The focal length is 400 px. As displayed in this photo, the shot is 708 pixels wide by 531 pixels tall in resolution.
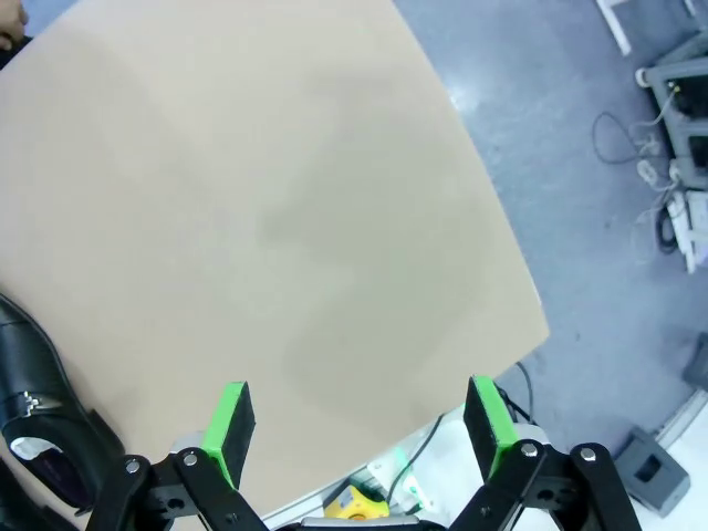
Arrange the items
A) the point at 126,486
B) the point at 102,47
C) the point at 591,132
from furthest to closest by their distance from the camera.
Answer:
the point at 591,132 → the point at 102,47 → the point at 126,486

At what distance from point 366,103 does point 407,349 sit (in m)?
0.249

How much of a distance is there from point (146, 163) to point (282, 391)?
25.8 centimetres

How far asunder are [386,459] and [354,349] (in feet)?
0.968

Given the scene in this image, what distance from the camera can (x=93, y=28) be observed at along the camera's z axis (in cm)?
27.5

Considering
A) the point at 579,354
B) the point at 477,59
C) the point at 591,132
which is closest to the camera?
the point at 477,59

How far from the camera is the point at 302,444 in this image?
0.417 meters

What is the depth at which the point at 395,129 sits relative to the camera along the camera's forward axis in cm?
36.1

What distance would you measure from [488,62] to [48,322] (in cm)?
145.6

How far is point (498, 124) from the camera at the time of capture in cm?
130.4

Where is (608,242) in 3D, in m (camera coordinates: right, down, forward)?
(1.122, -0.131, 1.517)

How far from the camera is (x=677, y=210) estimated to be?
154.9 cm

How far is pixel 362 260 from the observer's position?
15.07 inches

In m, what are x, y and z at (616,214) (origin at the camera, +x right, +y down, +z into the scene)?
(1.160, -0.258, 1.497)

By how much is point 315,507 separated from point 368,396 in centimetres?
33.5

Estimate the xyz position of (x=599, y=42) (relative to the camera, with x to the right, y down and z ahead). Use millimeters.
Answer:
(1066, -997, 1307)

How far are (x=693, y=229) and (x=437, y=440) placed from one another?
6.689 feet

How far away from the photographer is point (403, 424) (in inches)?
17.23

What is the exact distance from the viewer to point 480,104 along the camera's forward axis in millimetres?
1276

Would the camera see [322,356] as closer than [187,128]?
No

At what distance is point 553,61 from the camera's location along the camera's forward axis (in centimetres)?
129.1

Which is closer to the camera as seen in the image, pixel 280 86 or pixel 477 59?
pixel 280 86

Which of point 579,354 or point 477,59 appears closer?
point 477,59
